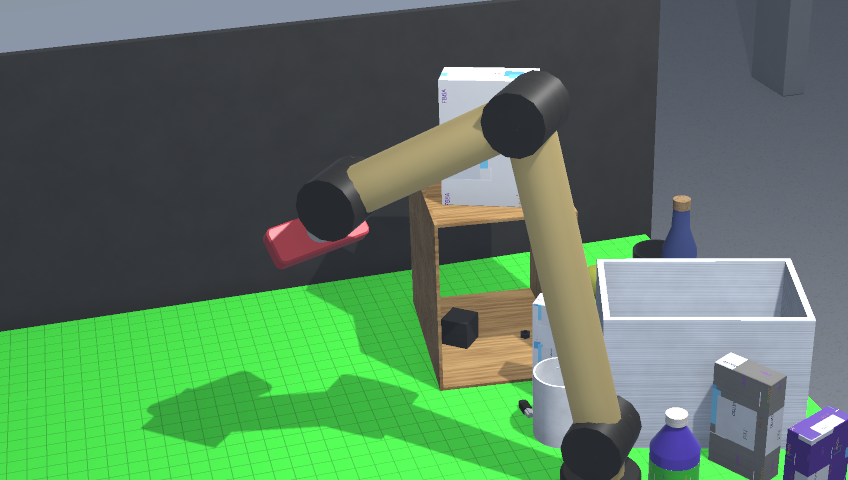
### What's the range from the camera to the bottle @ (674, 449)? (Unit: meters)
1.78

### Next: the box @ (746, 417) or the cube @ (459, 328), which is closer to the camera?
box

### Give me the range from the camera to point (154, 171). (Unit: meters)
2.37

